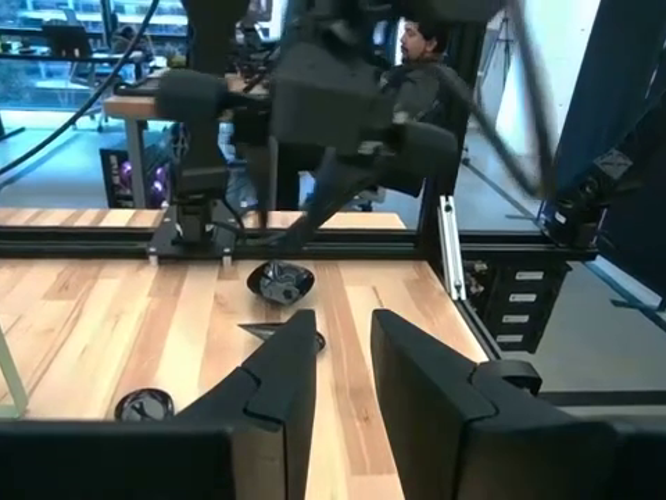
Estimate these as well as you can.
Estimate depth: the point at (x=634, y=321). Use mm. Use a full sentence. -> The picture puts the point at (x=634, y=321) at a depth of 2181 mm.
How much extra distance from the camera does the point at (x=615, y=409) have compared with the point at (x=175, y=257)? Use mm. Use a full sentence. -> Relative to the point at (x=175, y=257), the point at (x=615, y=409) is further back by 1009 mm.
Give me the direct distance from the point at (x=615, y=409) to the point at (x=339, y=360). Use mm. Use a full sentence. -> The point at (x=615, y=409) and the point at (x=339, y=360) are 1607 mm apart.
